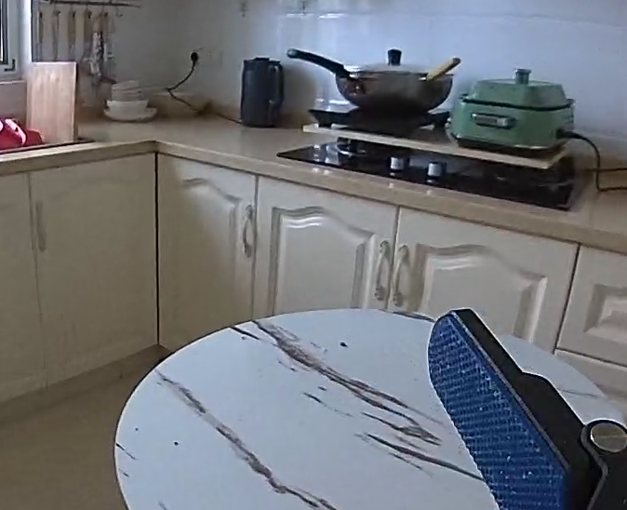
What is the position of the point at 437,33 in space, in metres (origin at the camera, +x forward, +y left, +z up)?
(1.631, -0.398, 0.643)

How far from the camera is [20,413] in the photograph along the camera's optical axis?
1512 mm

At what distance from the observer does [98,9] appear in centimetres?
191.4

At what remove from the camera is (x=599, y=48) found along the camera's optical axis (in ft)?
4.505

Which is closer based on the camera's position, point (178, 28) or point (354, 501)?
point (354, 501)

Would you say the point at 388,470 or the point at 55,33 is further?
the point at 55,33

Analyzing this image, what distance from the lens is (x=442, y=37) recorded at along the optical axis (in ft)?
5.326

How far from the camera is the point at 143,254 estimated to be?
1.724m

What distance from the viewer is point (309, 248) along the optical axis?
1.409 m

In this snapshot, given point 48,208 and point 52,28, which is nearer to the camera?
point 48,208

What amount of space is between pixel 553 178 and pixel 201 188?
935 millimetres

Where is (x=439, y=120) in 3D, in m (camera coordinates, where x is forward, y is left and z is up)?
(1.458, -0.337, 0.336)

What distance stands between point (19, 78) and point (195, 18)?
2.553 ft

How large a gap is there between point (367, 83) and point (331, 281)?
0.482m

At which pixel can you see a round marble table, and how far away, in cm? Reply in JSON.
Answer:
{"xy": [340, 467], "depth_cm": 53.5}

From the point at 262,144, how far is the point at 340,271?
0.498 meters

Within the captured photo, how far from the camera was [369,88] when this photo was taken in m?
1.353

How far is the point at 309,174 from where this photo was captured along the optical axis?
133.4 cm
